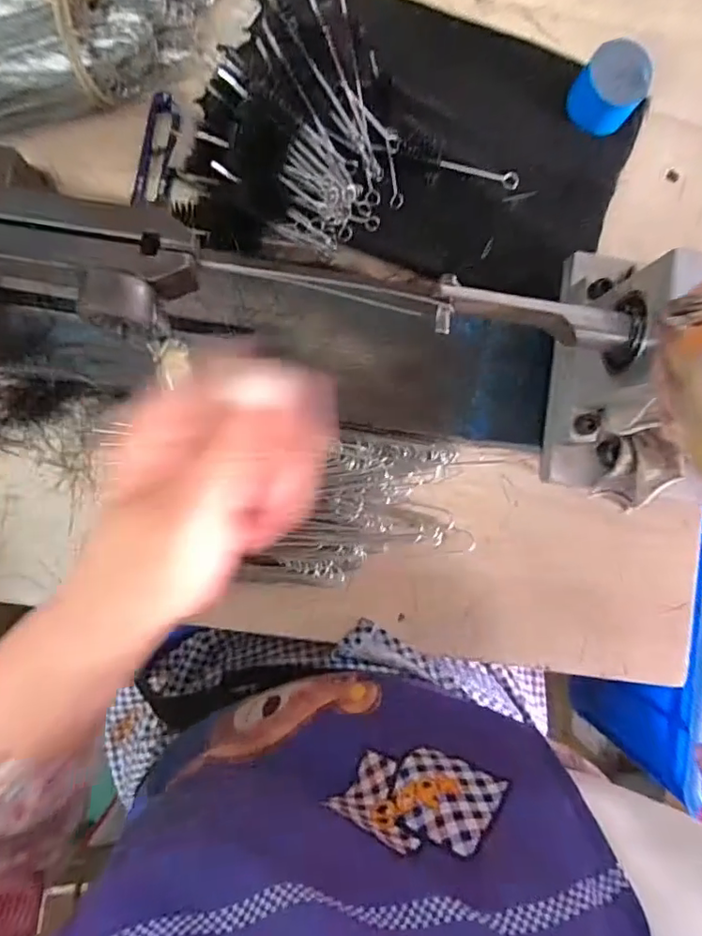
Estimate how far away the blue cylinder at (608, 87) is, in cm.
41.1
